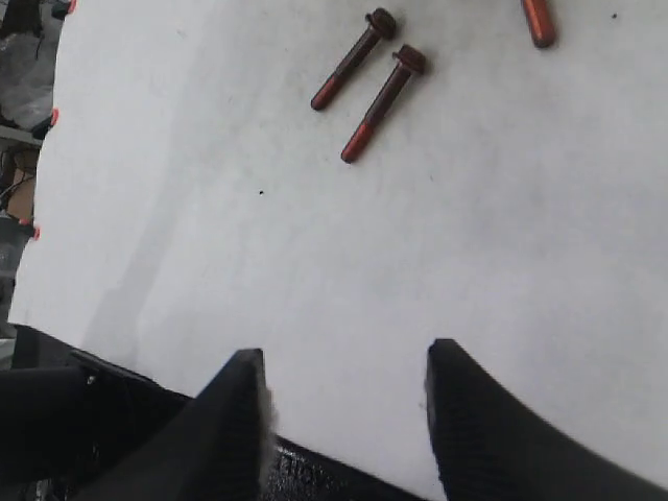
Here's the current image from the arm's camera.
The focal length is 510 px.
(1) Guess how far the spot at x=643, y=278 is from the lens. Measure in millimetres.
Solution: 200 millimetres
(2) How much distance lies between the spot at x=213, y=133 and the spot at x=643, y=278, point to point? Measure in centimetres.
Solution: 33.0 centimetres
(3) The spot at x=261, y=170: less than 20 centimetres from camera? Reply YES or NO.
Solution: NO
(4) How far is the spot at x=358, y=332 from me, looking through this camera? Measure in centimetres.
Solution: 29.1 centimetres
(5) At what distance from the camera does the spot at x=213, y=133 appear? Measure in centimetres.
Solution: 42.4 centimetres
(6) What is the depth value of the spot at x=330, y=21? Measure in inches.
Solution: 13.5 inches
